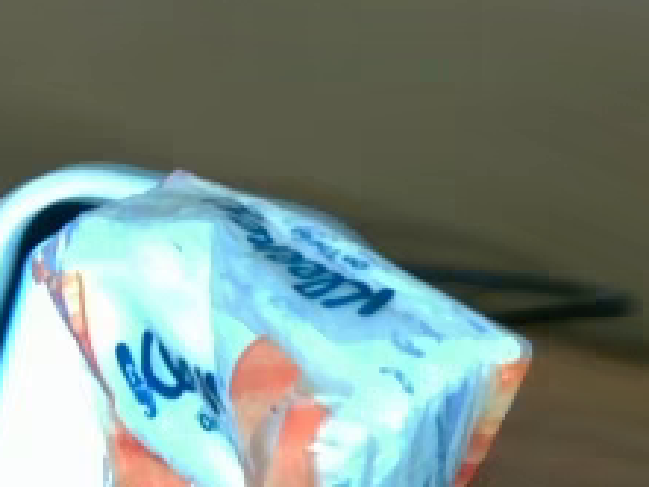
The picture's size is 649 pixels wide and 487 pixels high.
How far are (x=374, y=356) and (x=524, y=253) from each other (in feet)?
0.717

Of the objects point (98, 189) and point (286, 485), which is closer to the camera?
point (286, 485)

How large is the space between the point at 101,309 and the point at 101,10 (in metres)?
0.152

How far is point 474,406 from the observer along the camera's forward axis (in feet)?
0.288

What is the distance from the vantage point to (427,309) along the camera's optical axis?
0.313ft

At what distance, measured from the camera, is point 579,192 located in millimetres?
268

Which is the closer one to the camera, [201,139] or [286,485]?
[286,485]

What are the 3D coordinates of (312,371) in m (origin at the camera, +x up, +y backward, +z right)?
(-0.011, -0.083, -0.001)

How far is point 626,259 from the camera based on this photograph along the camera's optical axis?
0.290 metres

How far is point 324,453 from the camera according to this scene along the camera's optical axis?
2.94 inches

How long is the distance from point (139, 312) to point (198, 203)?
0.015m

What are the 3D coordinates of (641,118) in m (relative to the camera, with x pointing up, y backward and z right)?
(0.032, -0.240, 0.081)

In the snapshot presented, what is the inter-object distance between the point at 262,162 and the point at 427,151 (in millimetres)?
49

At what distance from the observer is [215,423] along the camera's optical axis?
0.096 meters

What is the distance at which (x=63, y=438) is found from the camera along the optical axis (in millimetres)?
193

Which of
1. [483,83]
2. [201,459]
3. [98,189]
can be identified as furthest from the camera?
[483,83]

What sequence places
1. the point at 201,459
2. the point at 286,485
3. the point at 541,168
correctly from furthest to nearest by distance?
the point at 541,168 → the point at 201,459 → the point at 286,485

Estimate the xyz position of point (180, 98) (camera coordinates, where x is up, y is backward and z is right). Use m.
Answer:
(0.040, -0.260, -0.039)

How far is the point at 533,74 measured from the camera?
23.3 cm

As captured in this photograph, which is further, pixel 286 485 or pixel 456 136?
pixel 456 136

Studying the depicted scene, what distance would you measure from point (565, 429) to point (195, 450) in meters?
0.228

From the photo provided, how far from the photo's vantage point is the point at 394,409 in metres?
0.079
